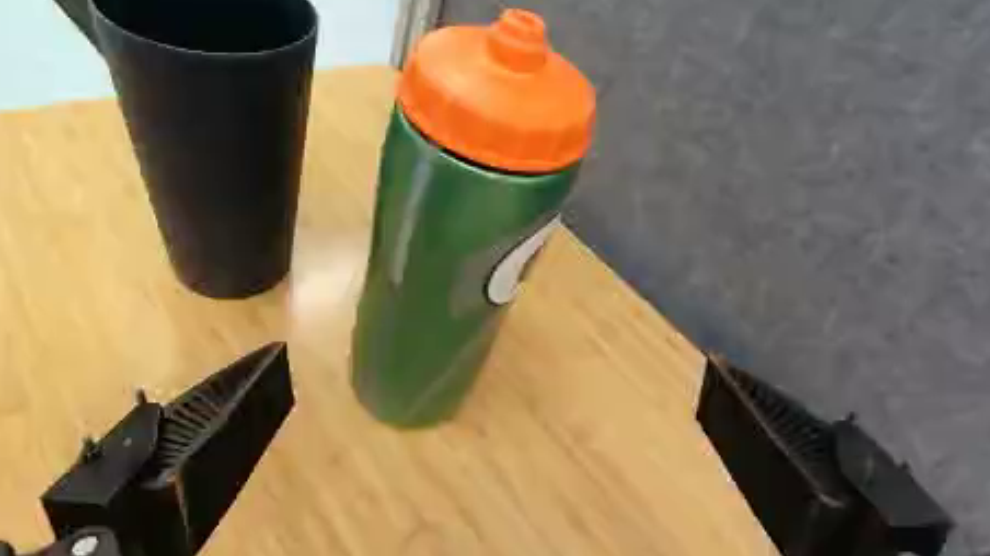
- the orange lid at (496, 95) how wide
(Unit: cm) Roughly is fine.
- 5 centimeters
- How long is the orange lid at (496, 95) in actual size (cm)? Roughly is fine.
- 7 centimeters
